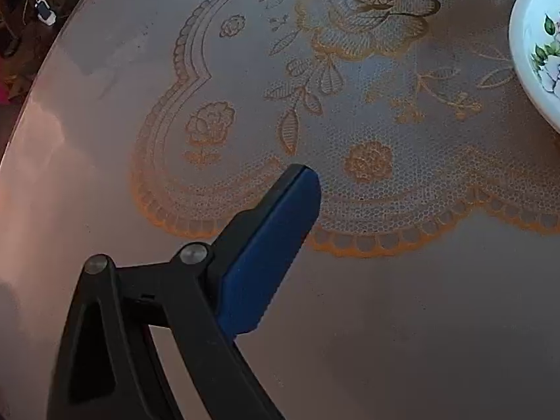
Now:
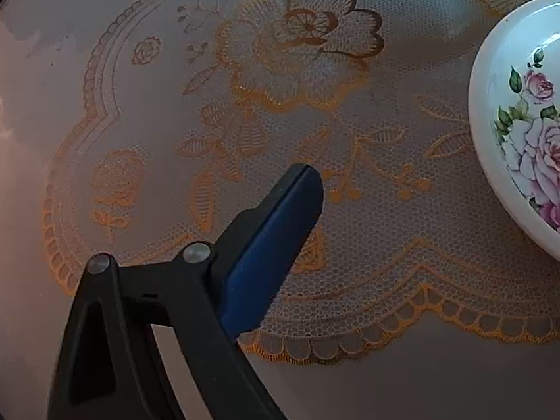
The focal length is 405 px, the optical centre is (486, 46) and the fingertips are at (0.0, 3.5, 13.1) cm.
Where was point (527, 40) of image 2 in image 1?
out of view
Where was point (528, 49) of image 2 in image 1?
[559, 1]
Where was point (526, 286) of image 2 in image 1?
out of view
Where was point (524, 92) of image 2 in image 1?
[557, 34]
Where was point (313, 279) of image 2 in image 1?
[383, 185]
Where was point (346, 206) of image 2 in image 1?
[411, 127]
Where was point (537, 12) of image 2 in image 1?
out of view
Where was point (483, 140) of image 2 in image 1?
[524, 72]
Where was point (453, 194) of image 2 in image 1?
[500, 114]
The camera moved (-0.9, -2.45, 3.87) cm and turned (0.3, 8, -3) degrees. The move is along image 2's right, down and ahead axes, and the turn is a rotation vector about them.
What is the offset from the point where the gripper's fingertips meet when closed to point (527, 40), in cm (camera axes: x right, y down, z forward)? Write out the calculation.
Match in image 1: out of view, so can't triangulate
Estimated depth: about 18.9 cm
Right of the camera = (x - centre x) * depth / focal length = (527 - 486) * 18.9 / 405 = 1.9 cm
Down from the camera = (y - centre y) * depth / focal length = (40 - 46) * 18.9 / 405 = -0.3 cm
From the fingertips = (right, down, depth) - fingertips = (1.9, -0.3, 18.9) - (0.0, 3.5, 13.1) = (1.9, -3.8, 5.8) cm
Between the fingers? no
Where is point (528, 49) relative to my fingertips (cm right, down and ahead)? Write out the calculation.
Match in image 1: (559, 1)
Lens distortion: small
Corrected for the turn = (559, 1) rotated by (-0.3, -8, 3) degrees = (504, 6)
Shift in y = 6 - 49 = -43 px
Pixels from centre = 6 - 46 = -40 px
Depth = (focal length * move down - pixels from centre * move ahead) / shift = (405 * (-2.45) - (-40) * 3.87) / (-43) = (-992.25 - (-154.8)) / (-43) = -837.45 / (-43) = 19.5 cm
Right of the camera = (x - centre x) * depth / focal length = (528 - 486) * 19.5 / 405 = 2.0 cm
Down from the camera = (y - centre y) * depth / focal length = (49 - 46) * 19.5 / 405 = 0.1 cm
From the fingertips = (right, down, depth) - fingertips = (2.0, 0.1, 19.5) - (0.0, 3.5, 13.1) = (2.0, -3.4, 6.4) cm
Between the fingers? no
